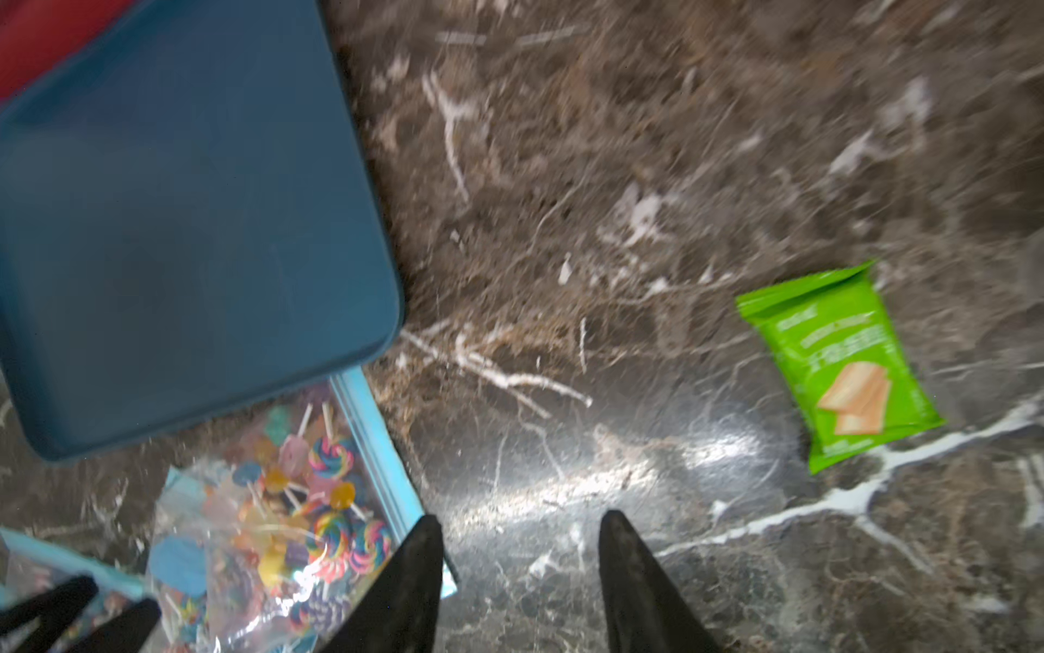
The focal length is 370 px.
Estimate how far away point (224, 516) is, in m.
0.263
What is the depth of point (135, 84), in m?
0.254
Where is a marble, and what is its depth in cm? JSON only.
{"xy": [625, 159], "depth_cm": 18.5}
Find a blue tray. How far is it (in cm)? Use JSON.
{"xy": [201, 282], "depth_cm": 25.5}
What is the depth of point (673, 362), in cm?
18.8
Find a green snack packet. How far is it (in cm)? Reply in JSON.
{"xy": [821, 318], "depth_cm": 15.5}
